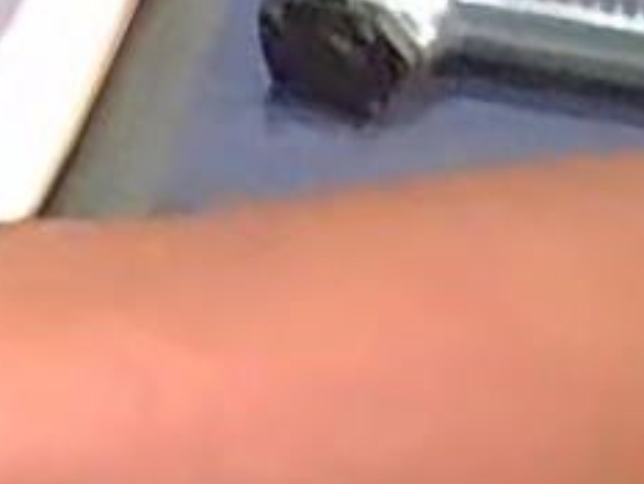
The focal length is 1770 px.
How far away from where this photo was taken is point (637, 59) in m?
0.557

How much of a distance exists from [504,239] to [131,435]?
69mm

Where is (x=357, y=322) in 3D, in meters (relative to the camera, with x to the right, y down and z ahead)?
(0.006, 0.012, 0.270)

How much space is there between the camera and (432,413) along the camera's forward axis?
0.270m

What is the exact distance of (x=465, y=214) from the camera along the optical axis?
28.5 centimetres

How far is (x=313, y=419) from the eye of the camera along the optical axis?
0.264 meters

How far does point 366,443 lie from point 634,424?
44 mm

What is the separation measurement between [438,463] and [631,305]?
3.9 cm

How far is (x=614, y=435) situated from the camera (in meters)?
0.277

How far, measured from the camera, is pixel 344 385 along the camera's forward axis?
266mm

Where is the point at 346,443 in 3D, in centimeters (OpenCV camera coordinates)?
(0.4, 3.0, 26.6)

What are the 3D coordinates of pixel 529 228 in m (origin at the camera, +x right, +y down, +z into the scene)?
(0.033, -0.002, 0.283)

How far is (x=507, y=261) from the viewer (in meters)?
0.279

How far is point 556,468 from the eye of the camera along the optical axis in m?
0.279

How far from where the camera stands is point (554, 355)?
0.895ft

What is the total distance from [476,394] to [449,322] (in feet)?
0.039

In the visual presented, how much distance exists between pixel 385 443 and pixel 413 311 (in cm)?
2.1
